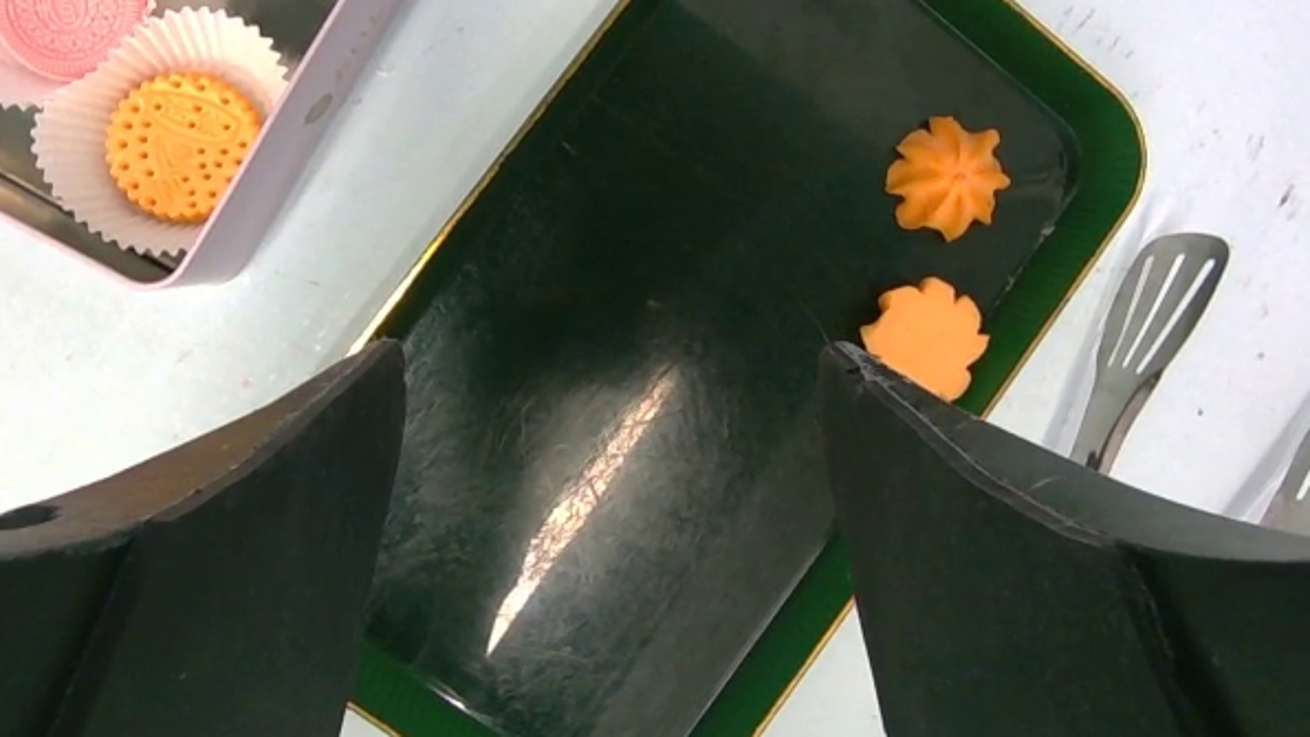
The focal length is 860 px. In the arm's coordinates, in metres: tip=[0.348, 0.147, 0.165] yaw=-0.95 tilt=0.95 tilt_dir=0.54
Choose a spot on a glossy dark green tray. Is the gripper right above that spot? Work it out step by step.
Glossy dark green tray: pixel (628, 280)
Spot straight below the gripper: (563, 335)
Offset right in the image ≈ 0.022 m
Offset up in the image ≈ 0.019 m
Image right, in the arm's axes = (cos(yaw), sin(yaw)) = (cos(-0.95), sin(-0.95)) = (0.582, -0.813)
Image up, in the arm's axes = (-sin(yaw), cos(yaw)) = (0.813, 0.582)
Move = offset right · image right + offset up · image up = 0.022 · (0.582, -0.813) + 0.019 · (0.813, 0.582) = (0.028, -0.007) m
New position = tip + move = (0.348, 0.147) + (0.028, -0.007) = (0.376, 0.140) m
Distance to move = √(0.028² + (-0.007)²) = 0.029 m
Lined up (within 0.02 m)? 0.029 ≥ 0.02, so no
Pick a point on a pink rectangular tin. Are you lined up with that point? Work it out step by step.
Pink rectangular tin: pixel (333, 71)
Spot straight below the gripper: (563, 335)
Offset right in the image ≈ -0.071 m
Offset up in the image ≈ 0.081 m
Image right, in the arm's axes = (cos(yaw), sin(yaw)) = (cos(-0.95), sin(-0.95)) = (0.582, -0.813)
Image up, in the arm's axes = (-sin(yaw), cos(yaw)) = (0.813, 0.582)
Move = offset right · image right + offset up · image up = -0.071 · (0.582, -0.813) + 0.081 · (0.813, 0.582) = (0.025, 0.105) m
New position = tip + move = (0.348, 0.147) + (0.025, 0.105) = (0.373, 0.252) m
Distance to move = √(0.025² + 0.105²) = 0.108 m
Lined up (within 0.02 m)? 0.108 ≥ 0.02, so no
